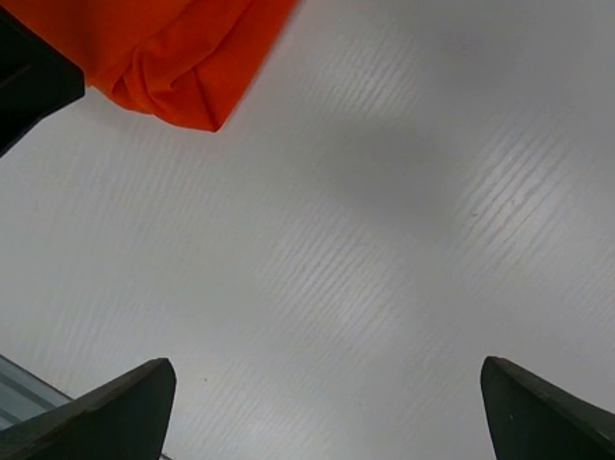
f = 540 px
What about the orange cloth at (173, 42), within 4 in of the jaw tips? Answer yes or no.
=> No
